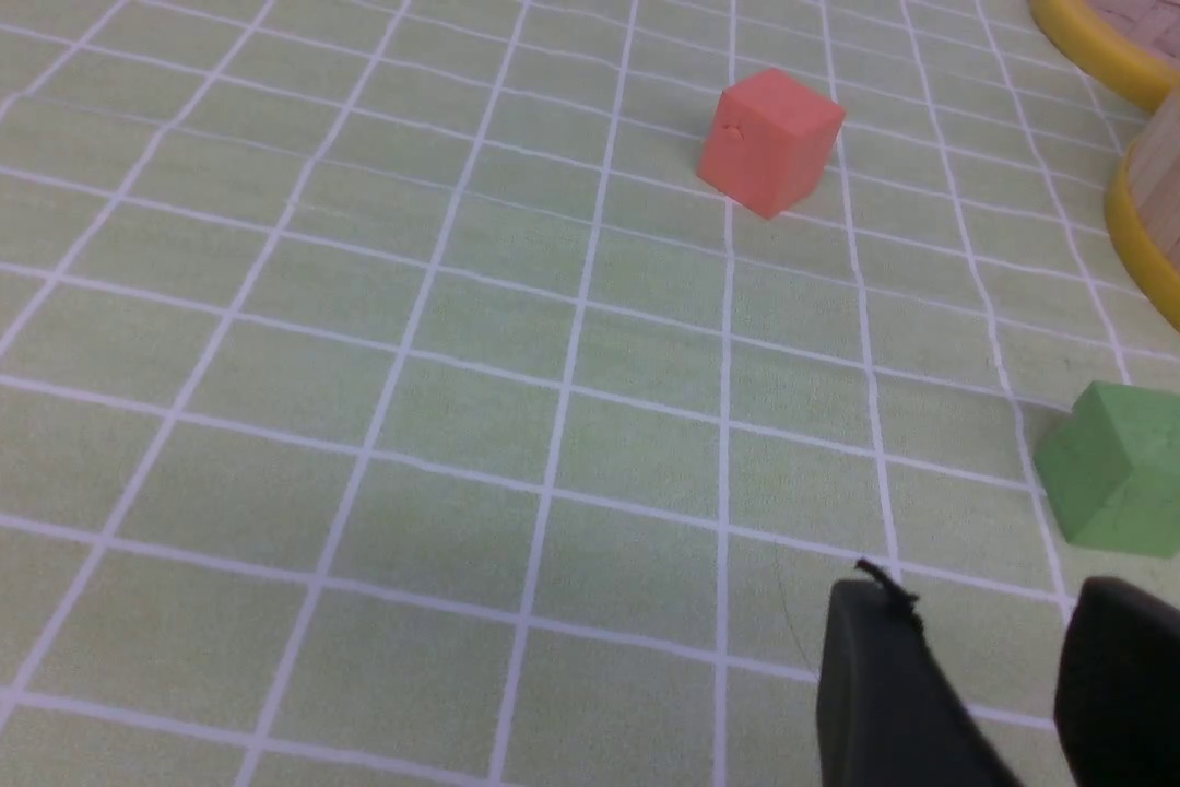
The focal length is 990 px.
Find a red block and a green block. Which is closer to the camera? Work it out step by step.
Red block: at (771, 142), depth: about 35.6 cm
Green block: at (1137, 471), depth: about 27.8 cm
Comparison: 27.8 < 35.6
Answer: green block
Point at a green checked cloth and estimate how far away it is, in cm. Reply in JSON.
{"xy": [333, 437], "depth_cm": 26.4}
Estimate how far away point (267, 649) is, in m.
0.221
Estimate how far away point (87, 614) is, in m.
0.217
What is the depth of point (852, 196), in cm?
40.1
